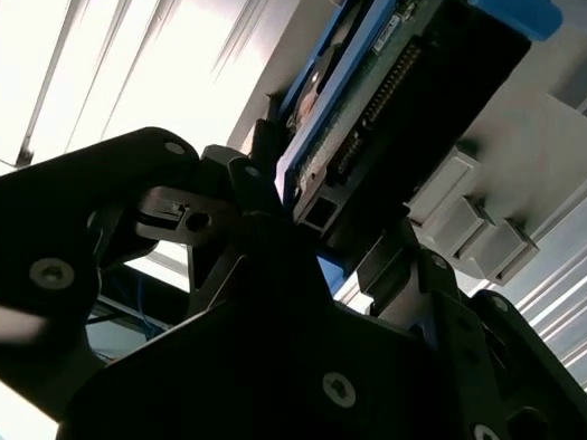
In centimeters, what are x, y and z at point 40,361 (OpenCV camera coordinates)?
(-3.8, 2.1, 6.6)

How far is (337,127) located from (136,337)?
135.1 cm

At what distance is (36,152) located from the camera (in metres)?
0.270

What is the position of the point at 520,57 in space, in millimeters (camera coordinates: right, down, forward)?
(48, -34, 92)

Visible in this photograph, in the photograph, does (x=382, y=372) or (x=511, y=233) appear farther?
(x=511, y=233)

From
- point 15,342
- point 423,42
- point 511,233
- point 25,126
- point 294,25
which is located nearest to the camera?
point 15,342

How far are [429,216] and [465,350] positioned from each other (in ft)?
0.665

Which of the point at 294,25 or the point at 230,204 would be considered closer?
the point at 230,204

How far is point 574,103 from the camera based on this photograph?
231 millimetres

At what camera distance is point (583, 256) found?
12.48 inches

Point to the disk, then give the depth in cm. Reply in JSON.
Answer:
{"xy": [400, 107], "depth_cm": 10.0}

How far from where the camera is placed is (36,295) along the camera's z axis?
63mm

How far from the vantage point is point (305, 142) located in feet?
0.455

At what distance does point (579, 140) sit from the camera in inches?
10.40

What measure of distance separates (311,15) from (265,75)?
40 millimetres

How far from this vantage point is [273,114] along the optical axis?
243 millimetres

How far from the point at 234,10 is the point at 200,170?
153mm

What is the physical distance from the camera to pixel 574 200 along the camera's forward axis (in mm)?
290
